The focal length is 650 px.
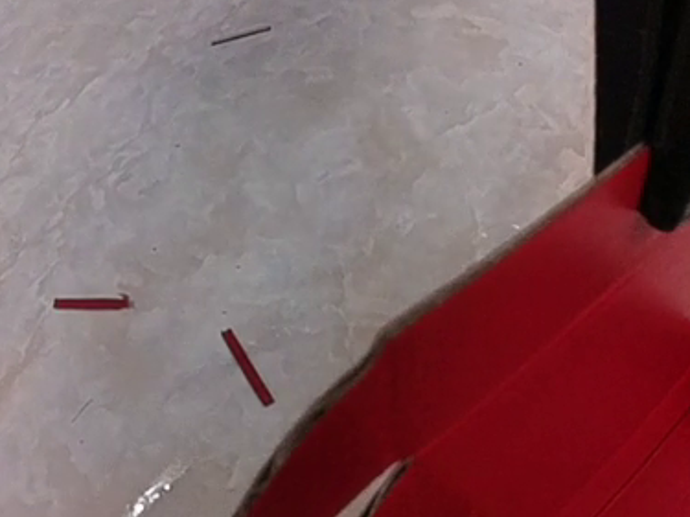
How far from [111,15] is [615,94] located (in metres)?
0.402

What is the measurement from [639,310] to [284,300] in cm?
17.6

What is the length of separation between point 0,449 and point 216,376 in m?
0.099

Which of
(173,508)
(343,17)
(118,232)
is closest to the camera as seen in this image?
(173,508)

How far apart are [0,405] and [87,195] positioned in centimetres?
11.1

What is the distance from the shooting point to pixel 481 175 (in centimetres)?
27.7

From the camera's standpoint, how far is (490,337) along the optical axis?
2.48 inches

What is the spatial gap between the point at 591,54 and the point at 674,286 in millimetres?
245

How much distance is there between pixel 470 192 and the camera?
0.273 meters

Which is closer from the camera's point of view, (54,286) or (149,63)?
(54,286)

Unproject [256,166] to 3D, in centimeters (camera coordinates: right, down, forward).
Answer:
(-4.1, -4.2, 29.9)

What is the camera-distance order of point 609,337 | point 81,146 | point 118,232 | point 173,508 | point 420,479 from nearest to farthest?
point 420,479 < point 609,337 < point 173,508 < point 118,232 < point 81,146

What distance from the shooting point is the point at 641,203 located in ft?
0.243

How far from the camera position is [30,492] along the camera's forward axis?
224mm

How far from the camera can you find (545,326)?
0.236ft

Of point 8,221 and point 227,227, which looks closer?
point 227,227

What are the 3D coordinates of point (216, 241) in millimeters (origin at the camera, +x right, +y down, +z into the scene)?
(-56, -7, 277)

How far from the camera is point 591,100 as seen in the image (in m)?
0.295

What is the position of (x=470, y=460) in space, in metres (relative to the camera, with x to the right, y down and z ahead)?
(0.015, 0.025, 0.076)

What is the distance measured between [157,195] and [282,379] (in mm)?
115

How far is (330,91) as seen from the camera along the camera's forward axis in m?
0.321

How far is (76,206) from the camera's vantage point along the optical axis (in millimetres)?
302

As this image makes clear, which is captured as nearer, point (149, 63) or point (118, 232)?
point (118, 232)
